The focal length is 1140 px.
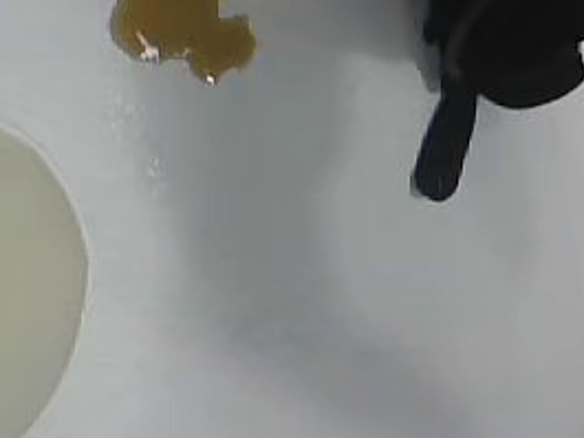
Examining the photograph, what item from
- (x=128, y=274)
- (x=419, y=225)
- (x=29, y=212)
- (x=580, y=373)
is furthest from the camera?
(x=580, y=373)

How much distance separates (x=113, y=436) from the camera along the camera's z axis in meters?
0.301

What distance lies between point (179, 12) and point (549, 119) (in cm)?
15.3

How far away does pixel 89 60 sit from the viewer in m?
0.280

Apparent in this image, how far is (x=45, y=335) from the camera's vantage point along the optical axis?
214 mm

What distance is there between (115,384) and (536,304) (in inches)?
6.62

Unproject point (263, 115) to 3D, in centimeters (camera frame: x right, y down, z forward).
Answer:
(-0.8, -2.9, 31.6)

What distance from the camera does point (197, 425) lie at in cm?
31.7

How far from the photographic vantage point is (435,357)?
0.374 meters

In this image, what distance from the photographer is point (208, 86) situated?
0.303m

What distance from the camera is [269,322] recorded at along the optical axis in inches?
12.91

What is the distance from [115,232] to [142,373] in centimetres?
4.0

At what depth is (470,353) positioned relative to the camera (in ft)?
1.260

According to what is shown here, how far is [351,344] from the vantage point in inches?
13.75

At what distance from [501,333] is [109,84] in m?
0.176

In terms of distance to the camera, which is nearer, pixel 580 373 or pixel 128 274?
pixel 128 274

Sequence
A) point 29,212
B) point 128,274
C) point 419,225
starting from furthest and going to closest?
point 419,225 → point 128,274 → point 29,212

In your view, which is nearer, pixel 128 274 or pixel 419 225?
pixel 128 274

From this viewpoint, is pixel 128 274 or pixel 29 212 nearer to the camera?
pixel 29 212

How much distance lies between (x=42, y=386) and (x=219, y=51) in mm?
123

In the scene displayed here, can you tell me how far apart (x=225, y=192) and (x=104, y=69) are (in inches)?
1.99

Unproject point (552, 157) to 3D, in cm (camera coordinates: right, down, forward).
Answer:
(9.0, -2.1, 39.3)

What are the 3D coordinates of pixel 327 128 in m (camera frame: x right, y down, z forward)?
(0.010, -0.026, 0.330)
